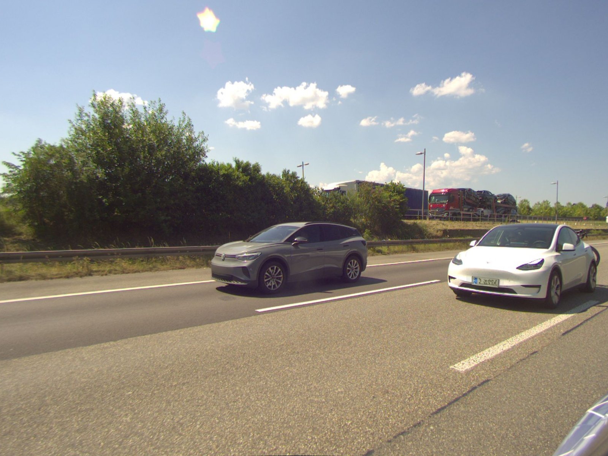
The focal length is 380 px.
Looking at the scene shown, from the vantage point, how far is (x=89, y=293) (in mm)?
8170

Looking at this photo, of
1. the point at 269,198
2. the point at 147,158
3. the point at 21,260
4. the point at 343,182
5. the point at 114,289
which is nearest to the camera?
the point at 114,289

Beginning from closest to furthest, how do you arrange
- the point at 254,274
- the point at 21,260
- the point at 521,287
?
1. the point at 521,287
2. the point at 254,274
3. the point at 21,260

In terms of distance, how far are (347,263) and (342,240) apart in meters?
0.59

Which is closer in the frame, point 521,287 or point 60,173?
point 521,287

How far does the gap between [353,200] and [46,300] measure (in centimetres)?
2040

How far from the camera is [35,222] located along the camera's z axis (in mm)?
13920

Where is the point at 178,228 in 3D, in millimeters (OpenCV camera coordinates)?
(-5822, 2, 17420)

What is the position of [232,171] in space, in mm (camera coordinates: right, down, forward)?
(-3638, -2752, 19101)

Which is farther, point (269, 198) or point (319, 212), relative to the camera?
point (319, 212)

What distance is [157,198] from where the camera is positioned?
50.3 feet

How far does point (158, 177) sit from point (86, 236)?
363 cm

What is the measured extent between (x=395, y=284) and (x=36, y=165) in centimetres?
1370

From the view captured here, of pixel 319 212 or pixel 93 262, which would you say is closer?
pixel 93 262

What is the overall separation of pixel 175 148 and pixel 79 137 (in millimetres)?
3719

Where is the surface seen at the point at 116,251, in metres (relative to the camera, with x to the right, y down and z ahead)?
(-6.09, 0.74, 12.10)

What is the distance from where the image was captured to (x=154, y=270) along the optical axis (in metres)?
12.3

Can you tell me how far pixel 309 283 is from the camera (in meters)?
9.80

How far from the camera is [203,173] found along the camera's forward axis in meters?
18.1

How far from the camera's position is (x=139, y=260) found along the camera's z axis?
13.6 metres

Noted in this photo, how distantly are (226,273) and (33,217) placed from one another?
10.5 m

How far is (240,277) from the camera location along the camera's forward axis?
916 cm

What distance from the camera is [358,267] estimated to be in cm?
1053
